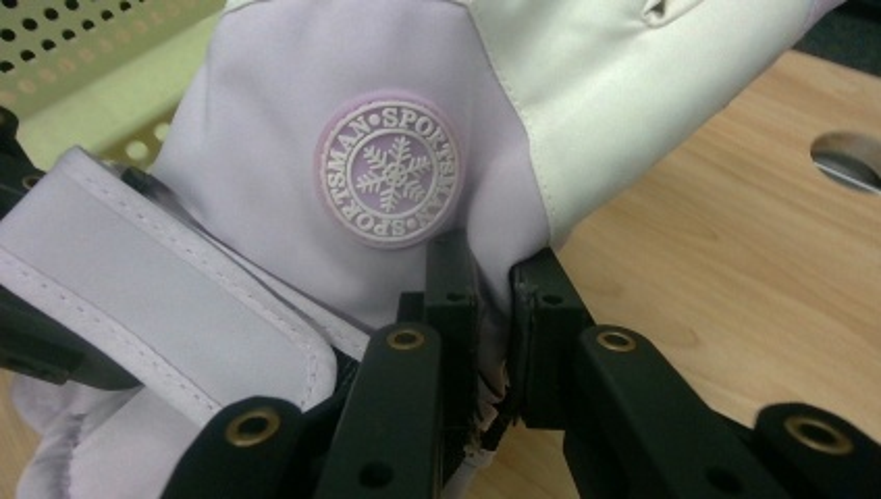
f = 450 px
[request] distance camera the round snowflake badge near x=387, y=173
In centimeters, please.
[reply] About 9.6 centimeters
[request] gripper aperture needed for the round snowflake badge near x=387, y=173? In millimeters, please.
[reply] About 29 millimeters
